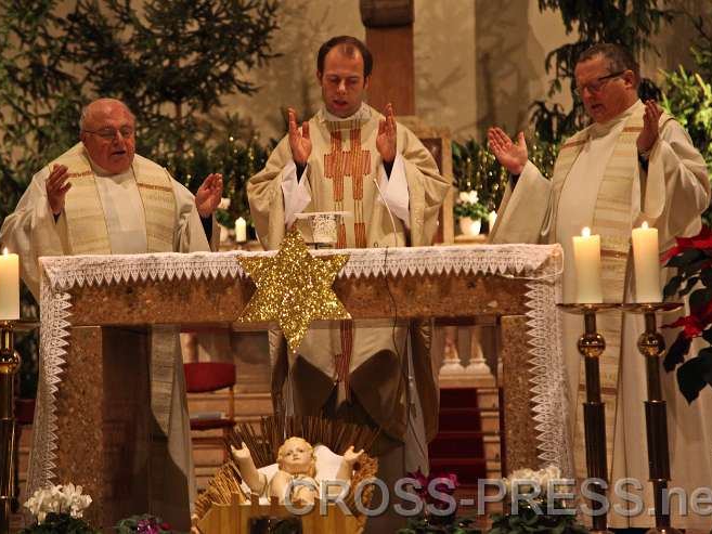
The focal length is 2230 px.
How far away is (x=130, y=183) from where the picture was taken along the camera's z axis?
981 cm

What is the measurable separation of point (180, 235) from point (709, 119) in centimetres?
664

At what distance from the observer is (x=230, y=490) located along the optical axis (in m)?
6.99

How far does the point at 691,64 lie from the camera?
1797 centimetres

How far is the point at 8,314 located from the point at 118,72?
11.3m

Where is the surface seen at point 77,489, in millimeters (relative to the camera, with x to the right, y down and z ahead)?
(-893, 712, 7133)

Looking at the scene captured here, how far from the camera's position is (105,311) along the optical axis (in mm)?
7784

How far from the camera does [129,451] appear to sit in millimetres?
8460

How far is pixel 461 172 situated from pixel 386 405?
27.2 feet

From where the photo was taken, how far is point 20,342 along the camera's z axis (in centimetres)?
1655

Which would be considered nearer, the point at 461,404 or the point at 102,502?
the point at 102,502

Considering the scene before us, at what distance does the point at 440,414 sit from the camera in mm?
14530

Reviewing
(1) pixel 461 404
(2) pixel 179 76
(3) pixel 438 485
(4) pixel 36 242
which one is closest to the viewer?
(3) pixel 438 485

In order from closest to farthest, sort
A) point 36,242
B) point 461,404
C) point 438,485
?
point 438,485 → point 36,242 → point 461,404

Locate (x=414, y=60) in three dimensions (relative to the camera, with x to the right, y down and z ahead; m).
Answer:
(0.54, -1.89, 20.39)

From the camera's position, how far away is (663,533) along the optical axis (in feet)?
23.0

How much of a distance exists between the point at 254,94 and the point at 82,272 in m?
12.6

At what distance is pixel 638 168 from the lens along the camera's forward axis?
9.34 metres

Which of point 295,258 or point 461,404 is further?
point 461,404

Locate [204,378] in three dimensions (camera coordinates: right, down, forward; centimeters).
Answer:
(-94, 70, 1386)

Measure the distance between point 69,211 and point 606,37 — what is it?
25.7 feet

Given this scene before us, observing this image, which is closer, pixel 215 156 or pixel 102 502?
pixel 102 502

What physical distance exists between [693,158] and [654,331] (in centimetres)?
226
